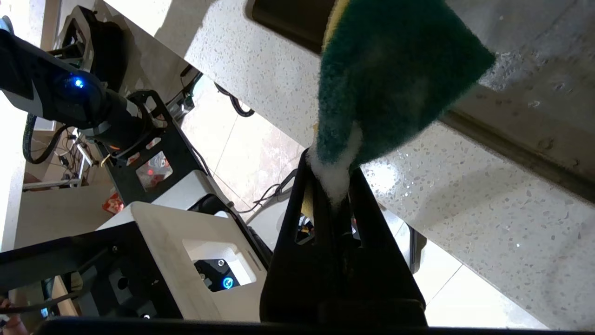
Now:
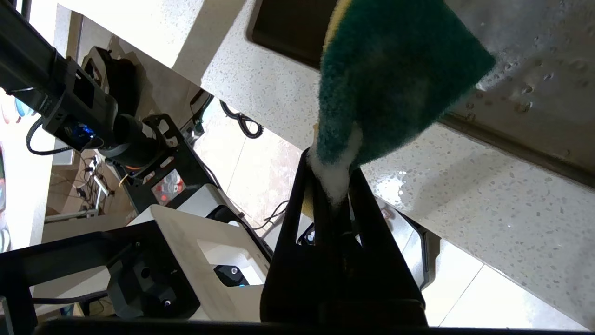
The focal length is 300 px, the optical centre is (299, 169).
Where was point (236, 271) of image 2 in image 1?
[223, 263]
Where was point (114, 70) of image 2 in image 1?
[99, 34]
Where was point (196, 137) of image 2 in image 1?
[185, 112]
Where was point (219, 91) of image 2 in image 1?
[213, 72]
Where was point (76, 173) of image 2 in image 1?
[58, 141]
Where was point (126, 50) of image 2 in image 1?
[113, 12]
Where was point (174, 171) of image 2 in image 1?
[160, 153]
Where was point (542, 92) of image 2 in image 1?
[557, 98]
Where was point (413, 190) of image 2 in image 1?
[418, 199]
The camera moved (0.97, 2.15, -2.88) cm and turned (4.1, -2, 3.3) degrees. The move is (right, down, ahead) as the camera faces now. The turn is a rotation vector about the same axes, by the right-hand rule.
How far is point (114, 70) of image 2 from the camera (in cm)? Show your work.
Same point in image 1: (99, 34)
Lens distortion: small
Without the rotation = (99, 34) rotated by (-4.1, 2, -3.3) degrees = (112, 72)
Shift in x = 112 − 114 = -2 px, too small to triangulate
Depth ≈ 202.8 cm
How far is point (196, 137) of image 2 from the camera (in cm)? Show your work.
Same point in image 1: (185, 112)
Lens distortion: small
Without the rotation = (185, 112) rotated by (-4.1, 2, -3.3) degrees = (196, 141)
Shift in y = 141 − 137 = 4 px, too small to triangulate
Depth ≈ 186.3 cm
